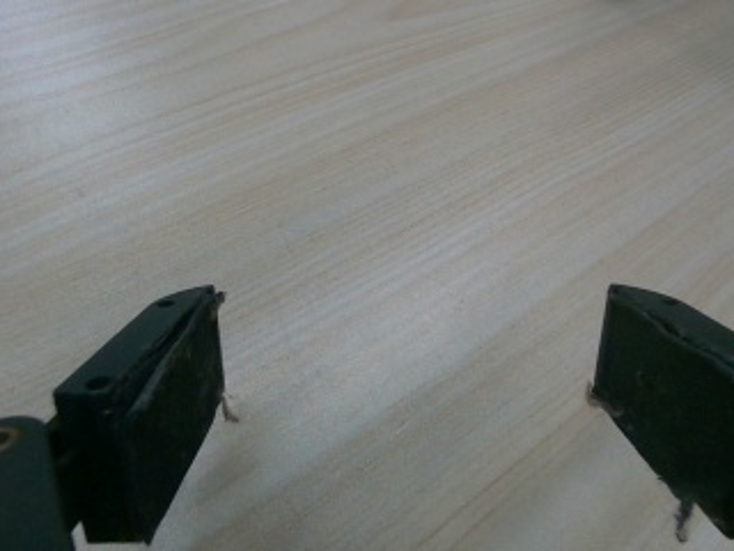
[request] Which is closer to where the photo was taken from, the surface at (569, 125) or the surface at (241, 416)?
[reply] the surface at (241, 416)
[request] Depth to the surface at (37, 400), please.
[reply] 11.7 centimeters
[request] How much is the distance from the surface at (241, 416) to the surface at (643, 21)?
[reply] 25.2 centimeters
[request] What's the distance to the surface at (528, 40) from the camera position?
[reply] 21.5 centimeters
